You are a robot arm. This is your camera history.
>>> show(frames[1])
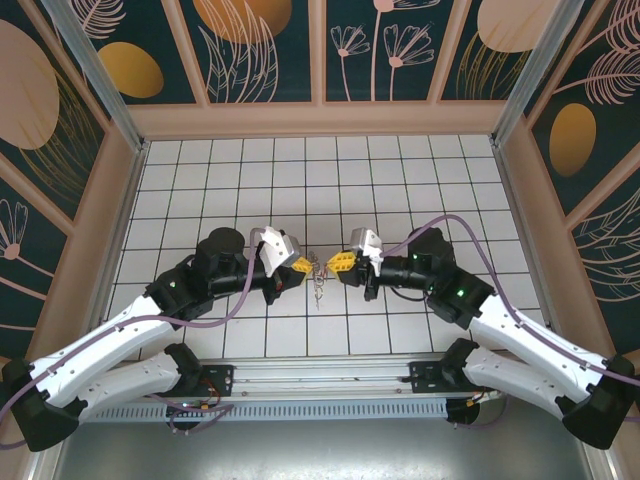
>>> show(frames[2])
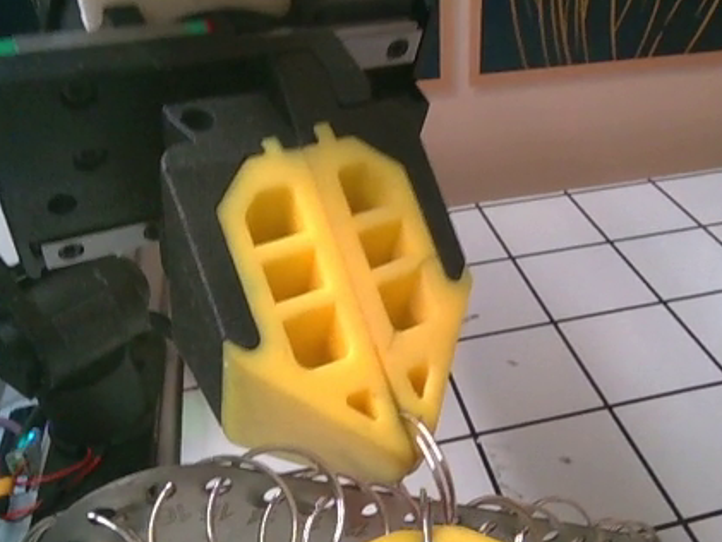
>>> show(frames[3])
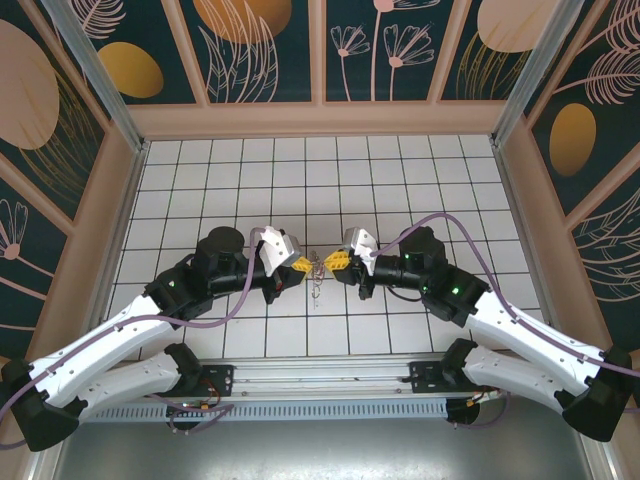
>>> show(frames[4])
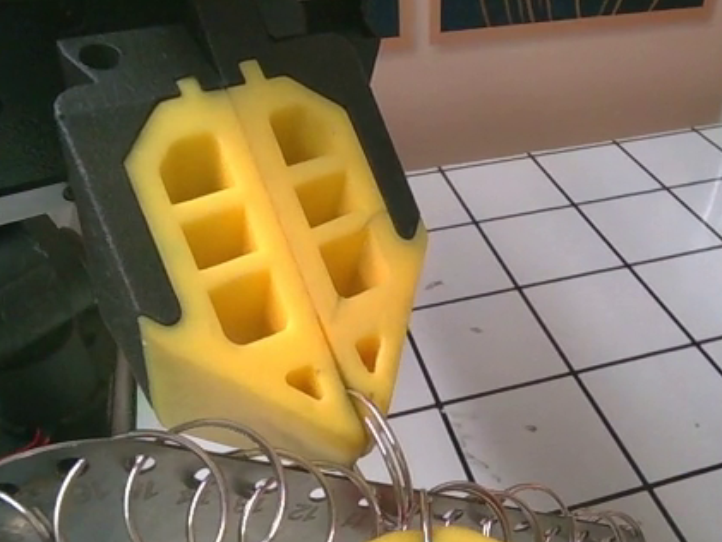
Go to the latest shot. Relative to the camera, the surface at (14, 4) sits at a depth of 11 cm.
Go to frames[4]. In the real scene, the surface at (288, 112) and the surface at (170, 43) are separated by 2 cm, point to point.
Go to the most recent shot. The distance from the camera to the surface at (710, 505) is 37 cm.
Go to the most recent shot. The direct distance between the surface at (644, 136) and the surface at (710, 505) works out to 48 cm.
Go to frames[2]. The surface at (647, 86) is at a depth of 76 cm.
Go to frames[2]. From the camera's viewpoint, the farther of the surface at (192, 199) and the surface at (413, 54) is the surface at (413, 54).
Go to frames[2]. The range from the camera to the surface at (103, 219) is 15 cm.
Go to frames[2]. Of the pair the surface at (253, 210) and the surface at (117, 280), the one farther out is the surface at (117, 280).
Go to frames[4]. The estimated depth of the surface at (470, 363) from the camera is 48 cm.
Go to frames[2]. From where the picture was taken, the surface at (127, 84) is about 13 cm away.
